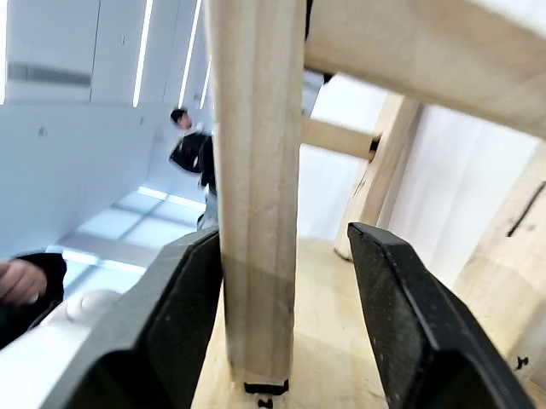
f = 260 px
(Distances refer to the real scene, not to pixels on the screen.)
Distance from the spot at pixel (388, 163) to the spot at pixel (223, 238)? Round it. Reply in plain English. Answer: Around 25 cm, point to point.
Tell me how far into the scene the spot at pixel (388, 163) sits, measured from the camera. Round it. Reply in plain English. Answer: I'd estimate 29 cm.
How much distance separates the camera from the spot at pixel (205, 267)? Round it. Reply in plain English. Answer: About 9 cm.
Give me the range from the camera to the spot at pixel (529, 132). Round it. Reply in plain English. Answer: About 12 cm from the camera.
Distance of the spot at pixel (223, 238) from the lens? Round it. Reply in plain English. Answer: The depth is 8 cm.
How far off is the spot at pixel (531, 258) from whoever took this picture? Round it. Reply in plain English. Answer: 15 cm from the camera.
